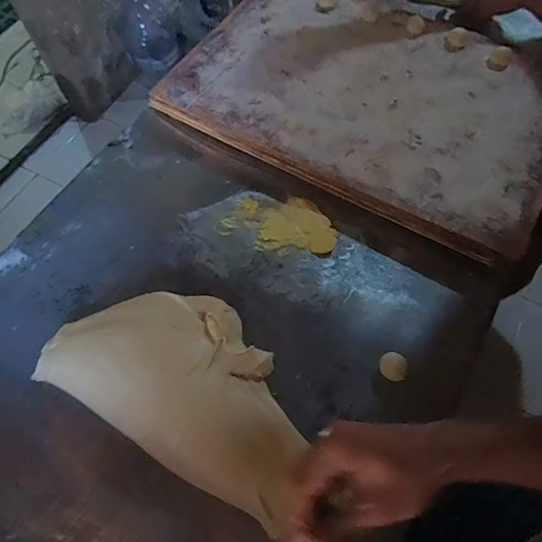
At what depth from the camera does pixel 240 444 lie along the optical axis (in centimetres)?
45.1

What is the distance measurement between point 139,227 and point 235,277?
6.51 inches

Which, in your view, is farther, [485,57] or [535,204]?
[485,57]

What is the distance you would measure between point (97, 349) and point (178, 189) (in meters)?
0.279

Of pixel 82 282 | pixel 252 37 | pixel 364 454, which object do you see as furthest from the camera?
pixel 252 37

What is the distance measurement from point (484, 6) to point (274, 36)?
41.0cm

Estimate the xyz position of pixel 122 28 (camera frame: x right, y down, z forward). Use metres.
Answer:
(-0.640, -1.047, 1.803)

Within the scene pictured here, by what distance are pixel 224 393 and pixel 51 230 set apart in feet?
1.173

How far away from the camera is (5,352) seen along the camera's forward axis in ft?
1.719

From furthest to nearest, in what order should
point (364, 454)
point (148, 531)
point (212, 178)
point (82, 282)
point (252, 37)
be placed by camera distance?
1. point (252, 37)
2. point (212, 178)
3. point (82, 282)
4. point (148, 531)
5. point (364, 454)

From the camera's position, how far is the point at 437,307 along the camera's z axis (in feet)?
1.798

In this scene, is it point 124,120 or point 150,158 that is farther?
point 124,120

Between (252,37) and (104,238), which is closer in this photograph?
(104,238)

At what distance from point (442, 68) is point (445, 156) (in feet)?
0.644

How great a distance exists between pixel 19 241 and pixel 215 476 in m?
0.431

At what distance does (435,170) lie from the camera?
60.0 centimetres

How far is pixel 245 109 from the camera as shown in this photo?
2.194 feet

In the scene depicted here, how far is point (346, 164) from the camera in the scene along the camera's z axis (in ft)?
2.003

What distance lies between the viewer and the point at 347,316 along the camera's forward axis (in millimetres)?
548

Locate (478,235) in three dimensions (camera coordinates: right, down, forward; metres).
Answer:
(0.272, -0.046, 0.547)

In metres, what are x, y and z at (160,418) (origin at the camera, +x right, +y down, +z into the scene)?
(-0.118, 0.158, 0.445)

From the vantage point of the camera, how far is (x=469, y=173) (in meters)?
0.597

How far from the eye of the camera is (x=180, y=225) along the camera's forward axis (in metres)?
0.607
